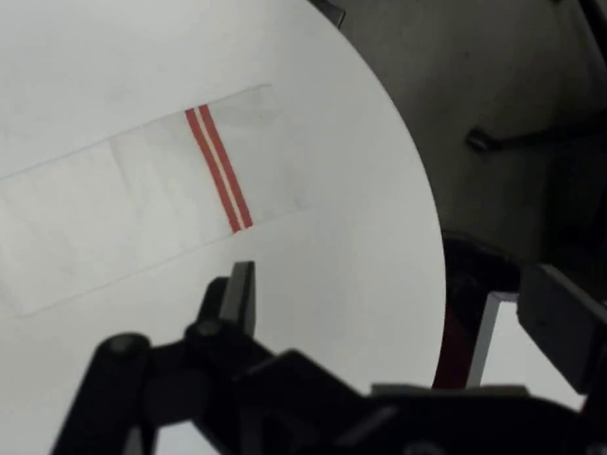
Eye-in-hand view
In this image, the depth of pixel (516, 216) is roughly 144 cm.
The range from the camera to pixel (361, 26) is 126 cm.
In camera coordinates, pixel (146, 50) has a depth of 48 cm.
